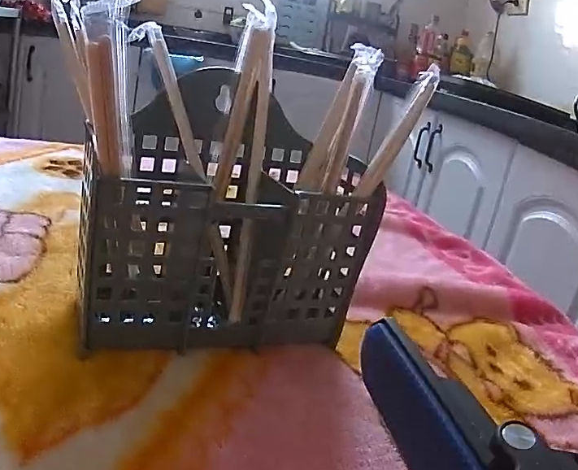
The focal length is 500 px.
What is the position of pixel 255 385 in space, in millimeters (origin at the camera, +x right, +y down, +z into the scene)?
(-16, 87, 282)

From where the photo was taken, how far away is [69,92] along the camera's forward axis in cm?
151.4

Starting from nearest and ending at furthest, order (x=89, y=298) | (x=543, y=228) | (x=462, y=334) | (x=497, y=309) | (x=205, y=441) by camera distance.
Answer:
(x=205, y=441)
(x=89, y=298)
(x=462, y=334)
(x=497, y=309)
(x=543, y=228)

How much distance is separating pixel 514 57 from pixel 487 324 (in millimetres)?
1704

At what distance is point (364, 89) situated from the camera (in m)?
0.350

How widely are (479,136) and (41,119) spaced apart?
1371mm

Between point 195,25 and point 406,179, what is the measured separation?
1.192 metres

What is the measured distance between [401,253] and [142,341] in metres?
0.347

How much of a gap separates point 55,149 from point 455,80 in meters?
1.113

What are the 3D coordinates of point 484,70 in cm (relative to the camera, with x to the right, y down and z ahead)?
(80.5, -61.1, 181.0)

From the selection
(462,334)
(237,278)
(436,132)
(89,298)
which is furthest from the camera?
(436,132)

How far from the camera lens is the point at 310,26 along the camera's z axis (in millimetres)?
2052

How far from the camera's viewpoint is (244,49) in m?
0.310

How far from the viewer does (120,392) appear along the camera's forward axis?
244 mm

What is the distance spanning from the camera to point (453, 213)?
3.777 feet

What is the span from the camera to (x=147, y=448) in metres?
0.215

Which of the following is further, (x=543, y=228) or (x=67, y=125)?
(x=67, y=125)

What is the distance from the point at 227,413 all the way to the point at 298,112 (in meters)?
1.490

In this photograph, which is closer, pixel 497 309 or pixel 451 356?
pixel 451 356

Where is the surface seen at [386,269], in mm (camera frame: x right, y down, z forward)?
(99, 35, 498)

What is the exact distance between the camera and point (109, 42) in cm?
17.8

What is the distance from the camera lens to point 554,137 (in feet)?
2.539
